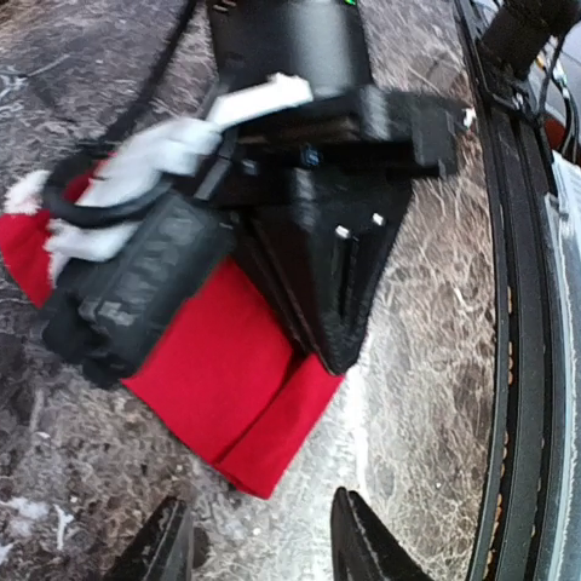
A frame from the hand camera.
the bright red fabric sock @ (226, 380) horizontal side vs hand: Left.
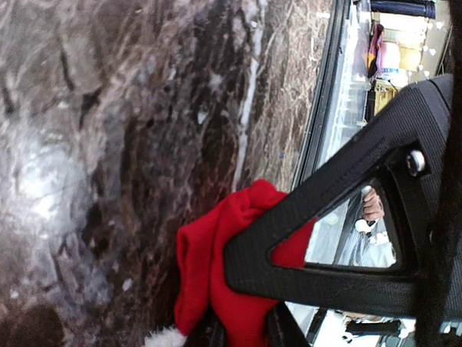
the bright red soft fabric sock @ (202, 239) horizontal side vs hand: Left.
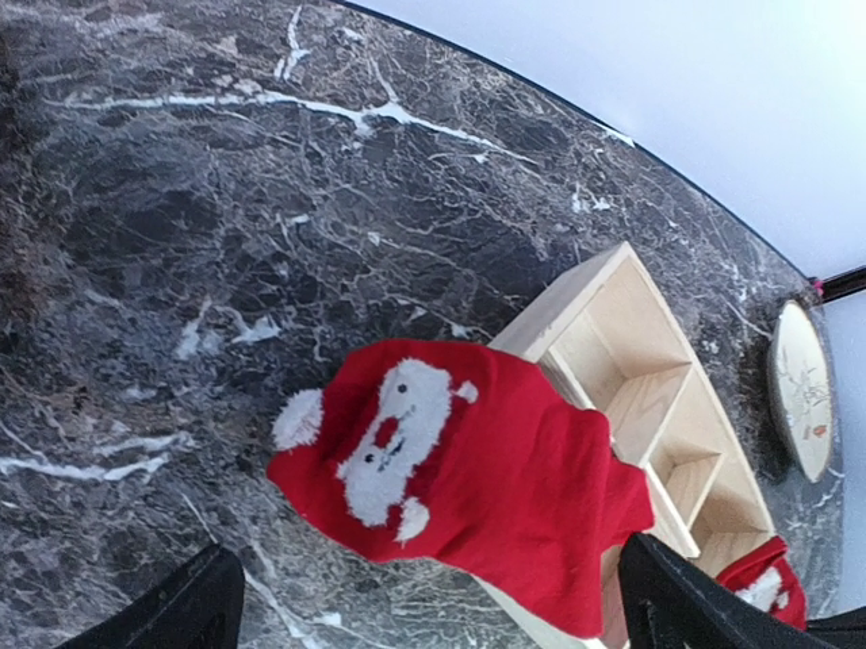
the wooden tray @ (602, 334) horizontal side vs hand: Right.
